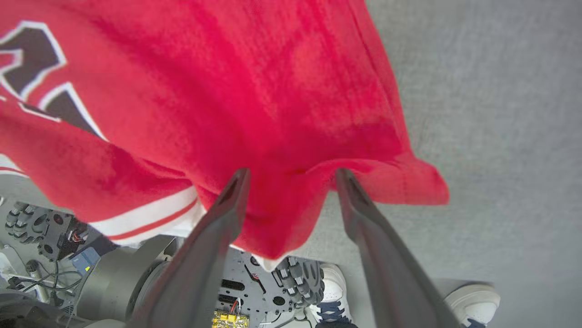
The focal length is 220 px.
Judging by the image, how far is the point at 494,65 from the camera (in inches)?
3.90

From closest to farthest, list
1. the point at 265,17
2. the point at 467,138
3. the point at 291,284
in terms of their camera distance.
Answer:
the point at 265,17 < the point at 467,138 < the point at 291,284

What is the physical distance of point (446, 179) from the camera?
0.124 metres

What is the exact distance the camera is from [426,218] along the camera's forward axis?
136 millimetres

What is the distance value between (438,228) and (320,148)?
0.309 feet

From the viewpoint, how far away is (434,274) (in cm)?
15.5

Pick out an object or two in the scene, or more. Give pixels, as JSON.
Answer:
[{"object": "garment", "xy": [228, 91]}]

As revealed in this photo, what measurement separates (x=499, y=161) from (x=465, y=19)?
7.7 centimetres

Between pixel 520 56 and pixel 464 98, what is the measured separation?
29 millimetres

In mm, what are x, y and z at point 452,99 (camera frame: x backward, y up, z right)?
(-108, 31, 80)

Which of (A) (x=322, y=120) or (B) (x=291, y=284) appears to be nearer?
(A) (x=322, y=120)

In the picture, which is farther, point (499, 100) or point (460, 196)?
point (460, 196)

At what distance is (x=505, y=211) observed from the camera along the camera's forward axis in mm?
129

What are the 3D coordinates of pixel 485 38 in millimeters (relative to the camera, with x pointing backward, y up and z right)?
(-95, 55, 88)

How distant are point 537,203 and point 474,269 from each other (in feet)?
0.197

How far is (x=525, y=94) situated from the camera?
10.2 centimetres

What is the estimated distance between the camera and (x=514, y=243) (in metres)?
0.137

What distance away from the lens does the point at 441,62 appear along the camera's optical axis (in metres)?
0.102
